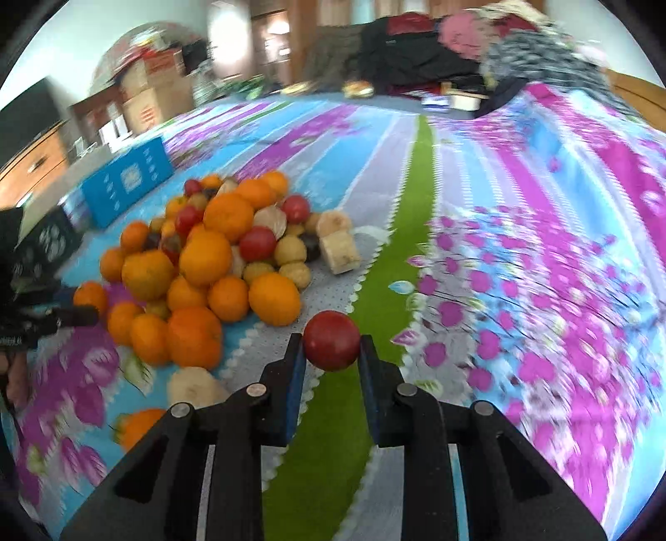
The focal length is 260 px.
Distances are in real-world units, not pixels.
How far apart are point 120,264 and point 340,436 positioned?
25.4 centimetres

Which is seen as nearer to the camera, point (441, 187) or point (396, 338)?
point (396, 338)

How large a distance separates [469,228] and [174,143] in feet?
2.294

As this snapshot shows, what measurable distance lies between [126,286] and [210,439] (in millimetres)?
156

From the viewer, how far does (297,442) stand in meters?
0.119

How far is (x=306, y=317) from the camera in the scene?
179 mm

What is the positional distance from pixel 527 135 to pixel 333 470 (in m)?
0.712

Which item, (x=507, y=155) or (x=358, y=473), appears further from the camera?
(x=507, y=155)

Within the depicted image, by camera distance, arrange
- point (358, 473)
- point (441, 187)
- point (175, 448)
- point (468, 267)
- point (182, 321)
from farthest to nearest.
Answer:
1. point (441, 187)
2. point (468, 267)
3. point (182, 321)
4. point (358, 473)
5. point (175, 448)

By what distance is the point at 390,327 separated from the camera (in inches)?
6.63

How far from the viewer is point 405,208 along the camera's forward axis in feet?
0.865

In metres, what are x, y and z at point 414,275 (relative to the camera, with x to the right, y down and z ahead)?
(0.066, -0.001, 0.198)

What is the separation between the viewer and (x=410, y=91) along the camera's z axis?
42.64 inches

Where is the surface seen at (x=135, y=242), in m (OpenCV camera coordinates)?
(-0.214, -0.037, 0.215)

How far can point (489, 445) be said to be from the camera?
0.160ft

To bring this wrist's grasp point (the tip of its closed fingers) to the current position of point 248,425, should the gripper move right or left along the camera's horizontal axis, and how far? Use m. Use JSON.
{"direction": "left", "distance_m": 0.025}

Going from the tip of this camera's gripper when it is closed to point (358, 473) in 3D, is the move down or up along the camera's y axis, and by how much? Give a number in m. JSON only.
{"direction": "down", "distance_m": 0.066}

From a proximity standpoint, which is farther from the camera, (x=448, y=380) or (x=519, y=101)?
(x=519, y=101)

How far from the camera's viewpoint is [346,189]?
0.969ft

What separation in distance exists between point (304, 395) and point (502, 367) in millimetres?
133

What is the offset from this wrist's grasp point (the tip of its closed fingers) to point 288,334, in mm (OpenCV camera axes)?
(-31, 3, 41)

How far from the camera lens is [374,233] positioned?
23.6 cm

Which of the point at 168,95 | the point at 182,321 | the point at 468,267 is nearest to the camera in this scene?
the point at 182,321

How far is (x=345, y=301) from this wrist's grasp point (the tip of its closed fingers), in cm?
5.9

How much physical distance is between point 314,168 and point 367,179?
8.1 cm

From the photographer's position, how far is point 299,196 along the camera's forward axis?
22.6 centimetres

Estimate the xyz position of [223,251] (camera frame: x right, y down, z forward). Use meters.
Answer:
(-0.074, -0.018, 0.163)
